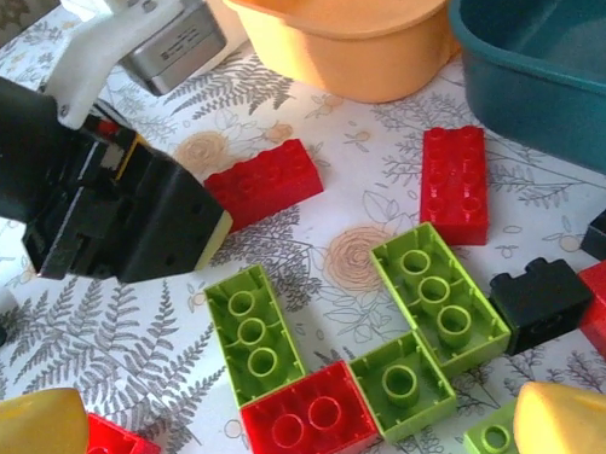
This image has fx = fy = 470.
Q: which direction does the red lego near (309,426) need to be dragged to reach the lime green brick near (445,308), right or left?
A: right
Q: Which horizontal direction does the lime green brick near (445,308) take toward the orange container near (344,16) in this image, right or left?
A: left
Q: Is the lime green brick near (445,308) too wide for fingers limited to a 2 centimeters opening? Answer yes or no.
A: yes
